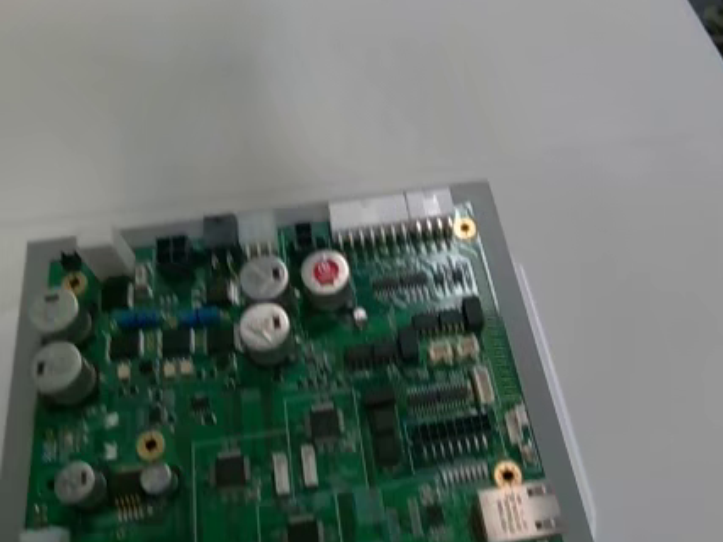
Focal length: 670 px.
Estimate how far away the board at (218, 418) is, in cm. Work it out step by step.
True size ≈ 17.1 cm
Edge pixels: (32, 452), (514, 366)
Size in pixels = √((514 − 32)² + (452 − 366)²) = 490 px
Distance from the camera = focal length × true size ÷ size in pixels = 670 × 17.1 ÷ 490 = 23.4 cm
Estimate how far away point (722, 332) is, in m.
0.41
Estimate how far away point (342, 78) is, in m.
0.53
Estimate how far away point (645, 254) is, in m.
0.44
